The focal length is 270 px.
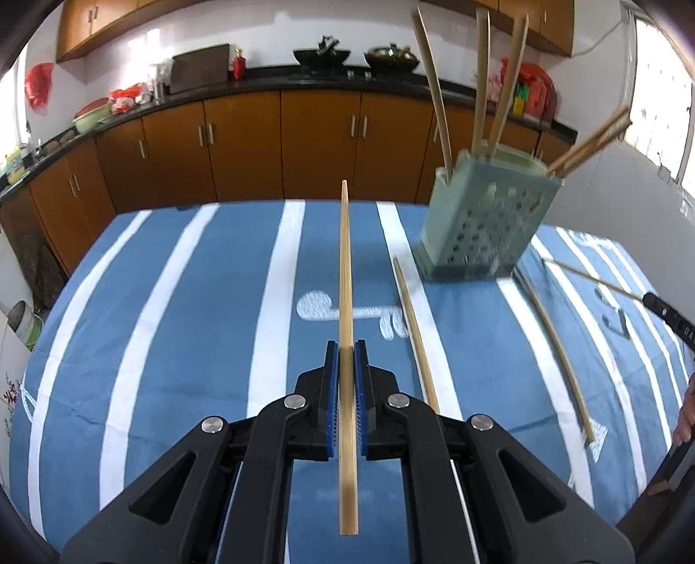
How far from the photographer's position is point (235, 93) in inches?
36.82

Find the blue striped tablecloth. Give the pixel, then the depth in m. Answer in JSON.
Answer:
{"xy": [174, 326], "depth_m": 0.209}

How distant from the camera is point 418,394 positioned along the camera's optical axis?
0.621ft

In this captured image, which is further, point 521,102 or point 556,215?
point 556,215

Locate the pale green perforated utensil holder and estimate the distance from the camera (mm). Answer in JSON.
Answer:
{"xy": [482, 226], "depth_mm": 231}

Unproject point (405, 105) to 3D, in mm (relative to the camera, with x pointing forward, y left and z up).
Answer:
(1091, -286, 869)

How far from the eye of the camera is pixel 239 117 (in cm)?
102.4

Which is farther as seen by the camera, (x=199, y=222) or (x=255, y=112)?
(x=255, y=112)

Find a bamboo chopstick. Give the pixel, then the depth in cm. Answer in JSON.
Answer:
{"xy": [344, 269], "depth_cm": 15.8}

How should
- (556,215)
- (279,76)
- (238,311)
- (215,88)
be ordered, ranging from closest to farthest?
(238,311) < (215,88) < (279,76) < (556,215)

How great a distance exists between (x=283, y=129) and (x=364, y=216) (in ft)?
3.439

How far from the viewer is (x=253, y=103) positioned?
38.94 inches

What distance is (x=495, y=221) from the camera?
0.227m

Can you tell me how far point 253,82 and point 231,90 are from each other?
0.170 metres

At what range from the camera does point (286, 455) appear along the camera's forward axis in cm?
5.7

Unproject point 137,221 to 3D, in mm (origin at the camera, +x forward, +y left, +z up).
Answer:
(324, 336, 97)

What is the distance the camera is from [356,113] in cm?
110.4

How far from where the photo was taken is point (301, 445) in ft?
0.197

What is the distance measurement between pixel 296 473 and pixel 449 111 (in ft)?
4.989

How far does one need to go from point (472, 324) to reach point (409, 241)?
0.437ft
